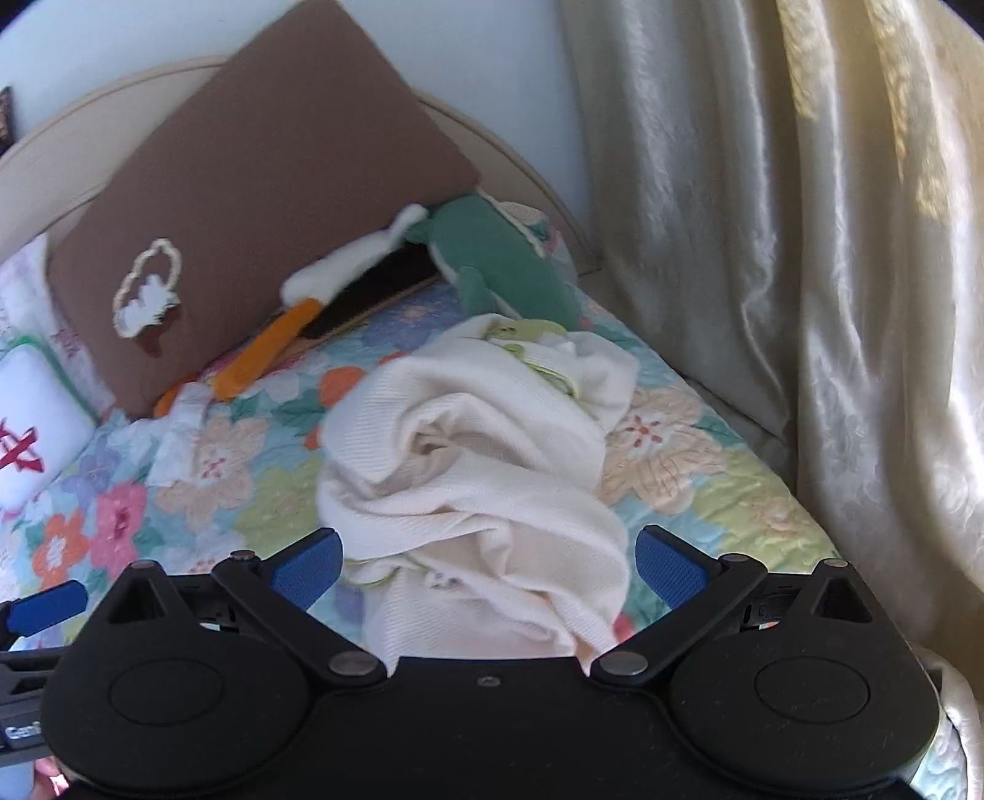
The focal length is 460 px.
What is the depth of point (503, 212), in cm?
51.6
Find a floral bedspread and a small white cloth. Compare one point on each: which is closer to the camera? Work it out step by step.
Floral bedspread: at (678, 471), depth ~ 34.6 cm
Small white cloth: at (462, 471), depth ~ 26.3 cm
Comparison: 26.3 < 34.6
Answer: small white cloth
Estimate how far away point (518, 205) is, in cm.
74.7
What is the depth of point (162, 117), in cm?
45.2
